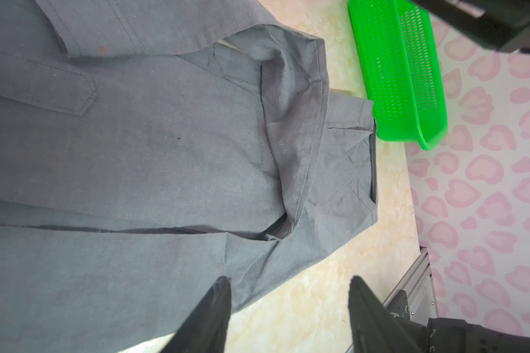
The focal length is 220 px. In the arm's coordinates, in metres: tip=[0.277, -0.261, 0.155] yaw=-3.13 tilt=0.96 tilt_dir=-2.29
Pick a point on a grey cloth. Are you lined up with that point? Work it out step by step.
Grey cloth: at (175, 157)
Going straight down, the gripper lands at: (175, 251)
Gap right in the image ~ -0.006 m
Gap up in the image ~ 0.075 m
Image right, in the arm's axes = (cos(yaw), sin(yaw)) = (cos(-3.13), sin(-3.13)) = (-1.000, -0.012)
Image up, in the arm's axes = (-sin(yaw), cos(yaw)) = (0.012, -1.000)
Move = gap right * image right + gap up * image up = -0.006 * (-1.000, -0.012) + 0.075 * (0.012, -1.000) = (0.007, -0.075) m
New position = tip + move = (0.277, -0.261) + (0.007, -0.075) = (0.284, -0.336) m
Distance to move = sqrt(0.007**2 + (-0.075)**2) = 0.075 m
Lined up (within 0.02 m)? 0.075 >= 0.02, so no
